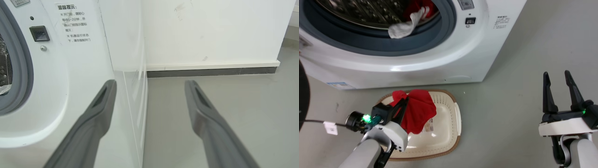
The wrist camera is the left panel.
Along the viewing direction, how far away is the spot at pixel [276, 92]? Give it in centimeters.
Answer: 80.4 cm.
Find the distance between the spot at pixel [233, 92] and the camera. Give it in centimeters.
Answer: 83.5 cm.
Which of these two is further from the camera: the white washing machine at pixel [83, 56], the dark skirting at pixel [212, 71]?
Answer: The dark skirting.
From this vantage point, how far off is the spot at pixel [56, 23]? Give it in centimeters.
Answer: 21.2 cm.
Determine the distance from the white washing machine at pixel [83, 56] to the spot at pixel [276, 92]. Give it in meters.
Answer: 0.896 m.
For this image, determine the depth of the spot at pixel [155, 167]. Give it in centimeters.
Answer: 57.4 cm.
